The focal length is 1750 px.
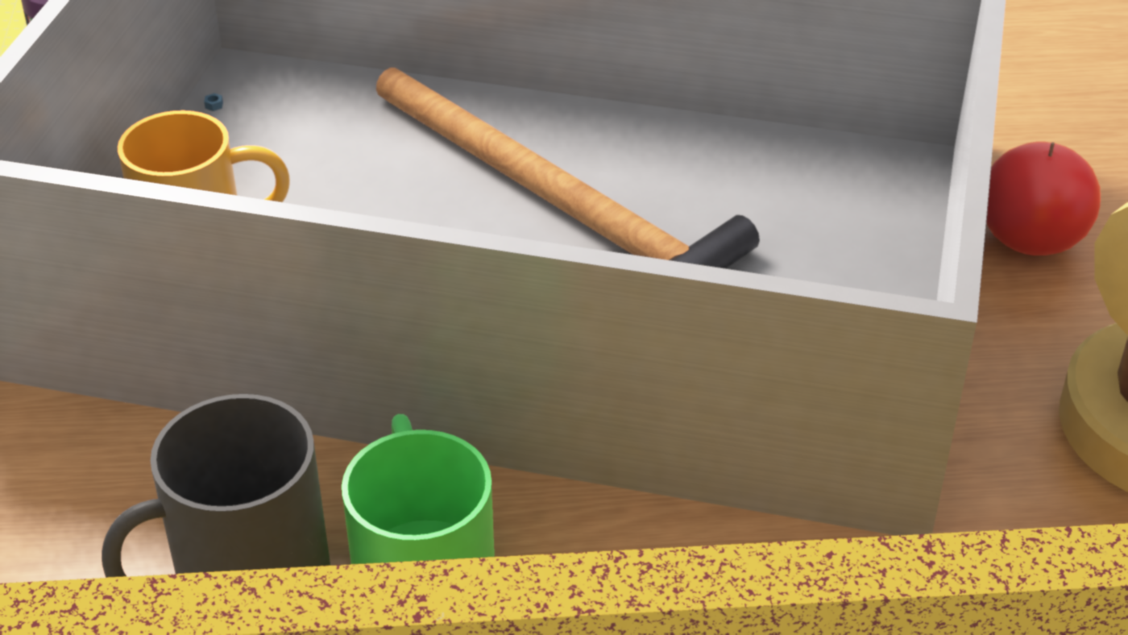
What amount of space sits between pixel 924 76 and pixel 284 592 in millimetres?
925

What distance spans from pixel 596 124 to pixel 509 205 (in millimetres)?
116

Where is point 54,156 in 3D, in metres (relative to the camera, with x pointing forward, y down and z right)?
(1.144, -0.105, -0.332)

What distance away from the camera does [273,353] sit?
1.037 metres

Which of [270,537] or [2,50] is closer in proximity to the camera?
[270,537]

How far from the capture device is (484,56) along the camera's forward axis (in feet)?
4.394

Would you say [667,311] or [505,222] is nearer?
[667,311]

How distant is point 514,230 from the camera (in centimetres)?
122.0

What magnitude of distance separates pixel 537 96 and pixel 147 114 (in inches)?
11.46

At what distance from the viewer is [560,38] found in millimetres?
1312

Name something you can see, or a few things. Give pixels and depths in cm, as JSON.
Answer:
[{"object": "nut", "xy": [213, 101], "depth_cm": 132.5}, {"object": "hammer", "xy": [563, 183], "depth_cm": 122.0}]

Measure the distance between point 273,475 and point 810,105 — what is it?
530 mm

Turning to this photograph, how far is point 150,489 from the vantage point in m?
1.043

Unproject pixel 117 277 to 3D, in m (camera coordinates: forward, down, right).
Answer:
(1.025, -0.023, -0.261)

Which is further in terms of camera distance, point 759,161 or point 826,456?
point 759,161

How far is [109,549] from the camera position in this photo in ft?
2.973

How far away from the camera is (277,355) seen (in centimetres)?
103.8

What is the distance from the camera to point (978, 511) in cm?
103.0
